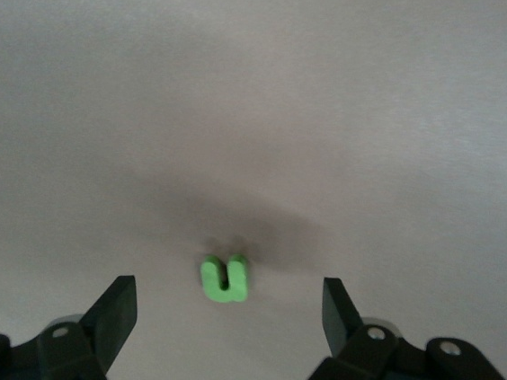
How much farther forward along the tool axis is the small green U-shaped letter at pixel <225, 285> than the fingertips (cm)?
2.4
